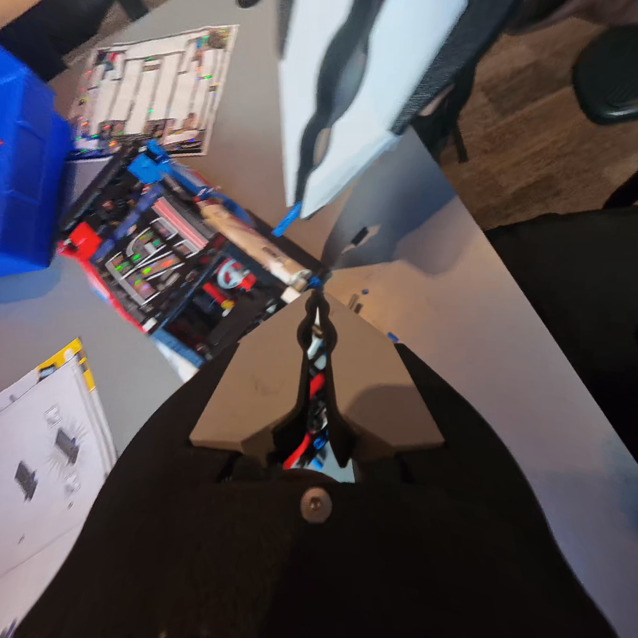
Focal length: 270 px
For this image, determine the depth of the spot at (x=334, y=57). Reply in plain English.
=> The spot at (x=334, y=57) is at a depth of 0.118 m.
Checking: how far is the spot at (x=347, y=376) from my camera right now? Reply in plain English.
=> The depth of the spot at (x=347, y=376) is 0.082 m.
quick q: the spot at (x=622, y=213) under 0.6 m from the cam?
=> yes
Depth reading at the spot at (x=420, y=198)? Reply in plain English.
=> Along the camera's viewing axis, the spot at (x=420, y=198) is 0.208 m out.
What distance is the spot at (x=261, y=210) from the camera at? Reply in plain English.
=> From the lens, the spot at (x=261, y=210) is about 0.238 m away.
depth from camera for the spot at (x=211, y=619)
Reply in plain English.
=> The spot at (x=211, y=619) is at a depth of 0.038 m.
